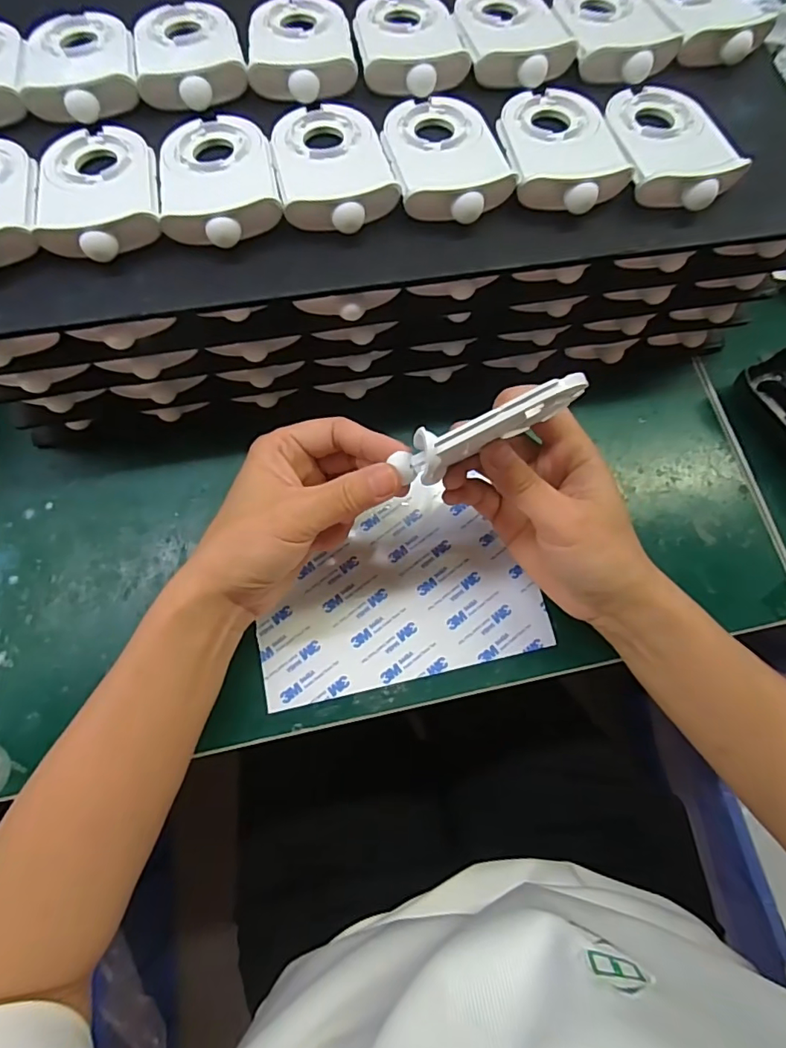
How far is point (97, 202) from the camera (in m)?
0.255
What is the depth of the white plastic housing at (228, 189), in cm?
26.6
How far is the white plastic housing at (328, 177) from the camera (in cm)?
26.9
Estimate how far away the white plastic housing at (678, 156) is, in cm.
27.9
